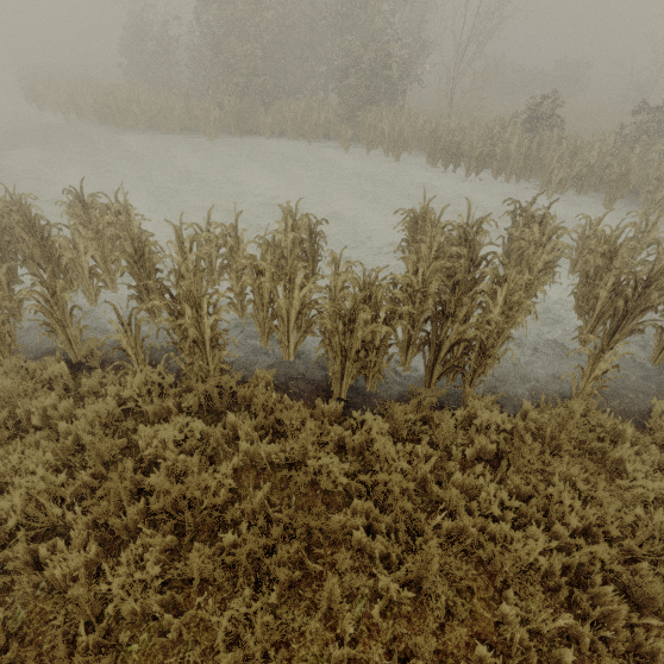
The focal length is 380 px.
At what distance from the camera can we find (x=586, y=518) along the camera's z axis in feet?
13.7

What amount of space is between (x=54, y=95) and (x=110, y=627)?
94.3ft

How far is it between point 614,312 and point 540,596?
5051 mm

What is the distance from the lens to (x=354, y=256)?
10.1m

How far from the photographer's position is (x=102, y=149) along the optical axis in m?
18.1

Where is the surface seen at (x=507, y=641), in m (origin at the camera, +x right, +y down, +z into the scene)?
(1.60, 2.85, 3.46)

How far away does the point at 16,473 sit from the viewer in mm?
4173

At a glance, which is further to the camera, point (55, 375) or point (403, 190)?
point (403, 190)

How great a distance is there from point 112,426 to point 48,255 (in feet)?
14.0

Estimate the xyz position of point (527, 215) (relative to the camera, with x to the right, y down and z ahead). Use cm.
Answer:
(413, -244, 834)

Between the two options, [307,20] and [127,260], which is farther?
[307,20]

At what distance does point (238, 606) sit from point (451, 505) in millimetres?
2423

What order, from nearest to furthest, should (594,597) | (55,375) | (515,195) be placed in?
(594,597) < (55,375) < (515,195)

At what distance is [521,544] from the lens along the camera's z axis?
142 inches

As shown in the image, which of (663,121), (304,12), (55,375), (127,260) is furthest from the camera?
(304,12)

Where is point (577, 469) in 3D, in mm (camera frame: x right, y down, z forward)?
(2880, 1629, 4542)

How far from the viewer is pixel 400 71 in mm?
20249

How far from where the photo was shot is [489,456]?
502cm

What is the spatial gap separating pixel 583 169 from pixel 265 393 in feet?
49.5

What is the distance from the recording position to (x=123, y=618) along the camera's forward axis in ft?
11.2

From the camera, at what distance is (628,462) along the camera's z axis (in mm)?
4919

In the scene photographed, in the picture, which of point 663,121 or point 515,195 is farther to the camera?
point 663,121

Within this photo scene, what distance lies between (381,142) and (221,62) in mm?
9827
